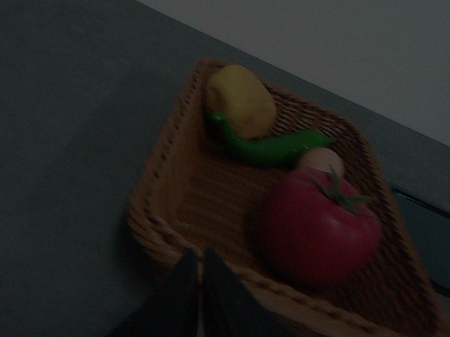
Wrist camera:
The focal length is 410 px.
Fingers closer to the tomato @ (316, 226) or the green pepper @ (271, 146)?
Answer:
The tomato.
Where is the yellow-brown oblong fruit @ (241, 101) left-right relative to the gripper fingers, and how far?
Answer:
Right: 34mm.
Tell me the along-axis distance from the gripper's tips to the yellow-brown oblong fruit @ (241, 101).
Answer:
248mm.
